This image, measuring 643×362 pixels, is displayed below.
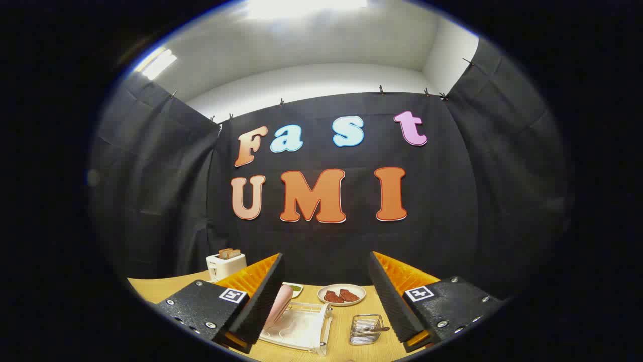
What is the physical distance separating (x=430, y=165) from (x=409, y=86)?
924 millimetres

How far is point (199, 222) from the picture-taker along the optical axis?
82.9cm

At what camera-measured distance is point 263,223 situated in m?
0.844

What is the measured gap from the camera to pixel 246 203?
895mm

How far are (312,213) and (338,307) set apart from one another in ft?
1.680

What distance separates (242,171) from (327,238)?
2.295ft

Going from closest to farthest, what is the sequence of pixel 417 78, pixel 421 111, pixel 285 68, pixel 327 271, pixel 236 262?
pixel 236 262
pixel 327 271
pixel 421 111
pixel 417 78
pixel 285 68

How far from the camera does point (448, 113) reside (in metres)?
0.774

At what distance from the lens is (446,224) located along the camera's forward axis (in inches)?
25.28

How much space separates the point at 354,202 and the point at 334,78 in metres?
1.267

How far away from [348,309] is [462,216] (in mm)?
738

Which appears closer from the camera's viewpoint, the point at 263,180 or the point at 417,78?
the point at 263,180

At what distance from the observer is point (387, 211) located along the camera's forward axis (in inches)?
28.67

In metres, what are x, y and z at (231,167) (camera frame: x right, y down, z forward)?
(-0.650, -0.160, 0.988)

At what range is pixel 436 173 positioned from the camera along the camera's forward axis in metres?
0.714

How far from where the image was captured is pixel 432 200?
690mm

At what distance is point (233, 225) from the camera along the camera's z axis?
2.900 feet

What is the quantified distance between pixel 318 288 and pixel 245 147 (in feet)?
3.494

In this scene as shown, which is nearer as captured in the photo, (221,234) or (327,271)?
(327,271)

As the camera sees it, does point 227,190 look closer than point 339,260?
No

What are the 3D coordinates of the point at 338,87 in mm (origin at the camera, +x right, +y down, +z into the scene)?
(103, -946, 1115)

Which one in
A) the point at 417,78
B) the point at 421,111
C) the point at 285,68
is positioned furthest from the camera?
the point at 285,68

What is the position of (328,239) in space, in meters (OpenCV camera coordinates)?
(0.012, 0.286, 0.755)
